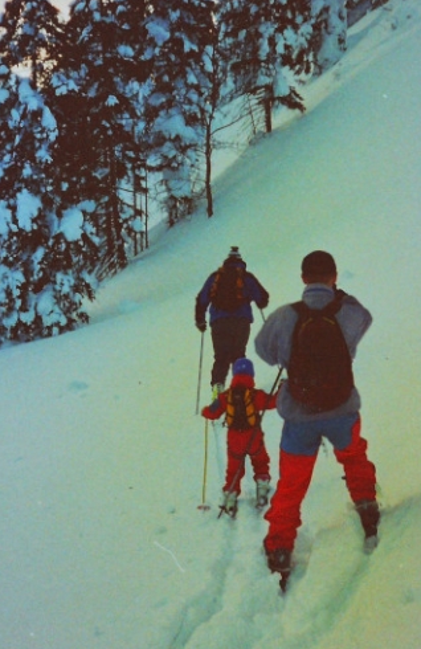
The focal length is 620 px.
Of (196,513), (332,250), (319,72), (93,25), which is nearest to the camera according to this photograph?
(196,513)

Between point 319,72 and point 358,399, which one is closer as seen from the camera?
point 358,399

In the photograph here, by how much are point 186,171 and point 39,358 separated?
17.0m

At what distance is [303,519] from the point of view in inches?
222

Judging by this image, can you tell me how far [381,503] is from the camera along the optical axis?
5.27 meters

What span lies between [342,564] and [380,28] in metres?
33.2

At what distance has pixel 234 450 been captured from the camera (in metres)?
6.08

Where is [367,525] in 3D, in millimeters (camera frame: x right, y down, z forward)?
(1251, 1606, 4762)

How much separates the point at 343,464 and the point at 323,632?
1.34 m

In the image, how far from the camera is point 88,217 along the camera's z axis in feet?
60.2

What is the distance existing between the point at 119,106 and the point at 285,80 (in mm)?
9719

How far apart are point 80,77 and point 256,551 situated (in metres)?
22.2

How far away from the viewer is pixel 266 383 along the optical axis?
10.0 metres

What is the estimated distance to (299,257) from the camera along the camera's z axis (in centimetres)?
1711

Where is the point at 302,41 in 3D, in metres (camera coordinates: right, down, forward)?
(4.53, -13.64, 31.79)

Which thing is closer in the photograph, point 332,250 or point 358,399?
point 358,399

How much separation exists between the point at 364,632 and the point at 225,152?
39.0m

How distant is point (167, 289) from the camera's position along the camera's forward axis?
20.4 metres

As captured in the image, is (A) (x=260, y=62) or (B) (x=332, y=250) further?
(A) (x=260, y=62)

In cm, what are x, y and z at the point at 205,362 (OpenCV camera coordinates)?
(-8, 74, 1134)

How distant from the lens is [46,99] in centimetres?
1759

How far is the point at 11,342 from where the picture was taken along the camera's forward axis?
714 inches

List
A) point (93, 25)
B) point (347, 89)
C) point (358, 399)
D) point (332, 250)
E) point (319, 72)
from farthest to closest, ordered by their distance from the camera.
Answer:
point (319, 72)
point (347, 89)
point (93, 25)
point (332, 250)
point (358, 399)
